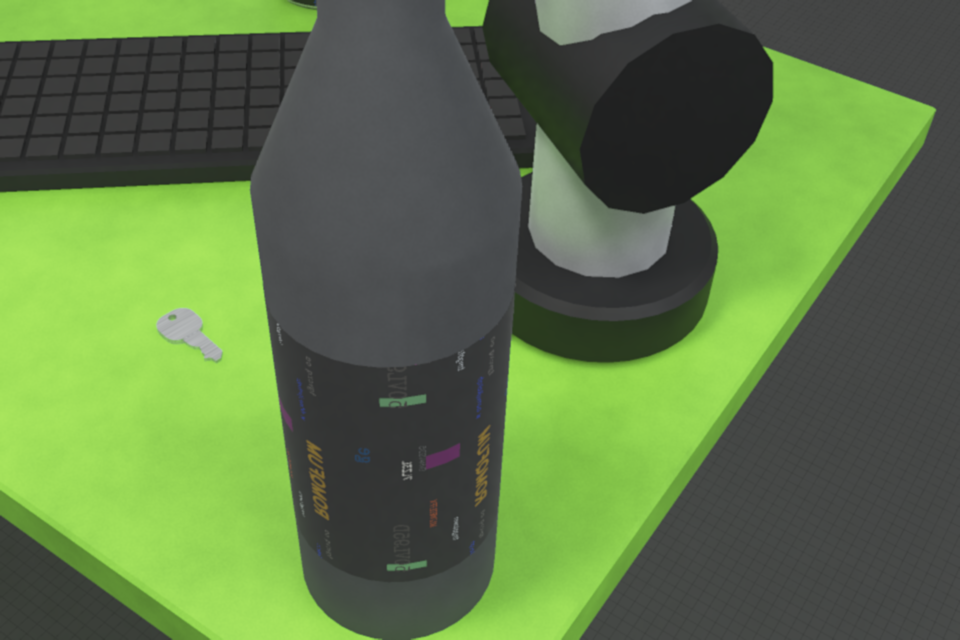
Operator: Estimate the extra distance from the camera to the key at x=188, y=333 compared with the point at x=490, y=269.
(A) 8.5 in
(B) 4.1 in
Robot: A
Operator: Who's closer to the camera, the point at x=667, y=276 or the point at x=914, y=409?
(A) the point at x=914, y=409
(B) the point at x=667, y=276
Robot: B
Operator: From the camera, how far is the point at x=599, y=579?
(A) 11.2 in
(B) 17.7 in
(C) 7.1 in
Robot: B
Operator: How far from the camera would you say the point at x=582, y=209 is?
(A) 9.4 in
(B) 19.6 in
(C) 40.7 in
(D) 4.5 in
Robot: B
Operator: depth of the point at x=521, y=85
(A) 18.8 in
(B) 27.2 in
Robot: A
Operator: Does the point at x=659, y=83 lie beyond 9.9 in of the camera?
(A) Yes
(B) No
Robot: A
